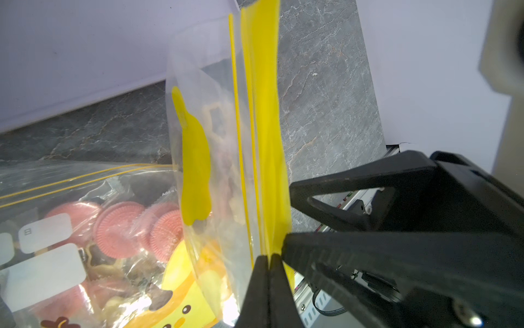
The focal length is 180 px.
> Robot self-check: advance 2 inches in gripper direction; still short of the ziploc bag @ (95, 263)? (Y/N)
N
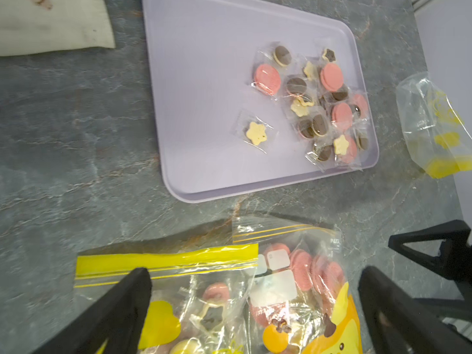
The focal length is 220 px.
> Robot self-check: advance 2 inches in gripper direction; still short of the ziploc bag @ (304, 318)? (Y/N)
Y
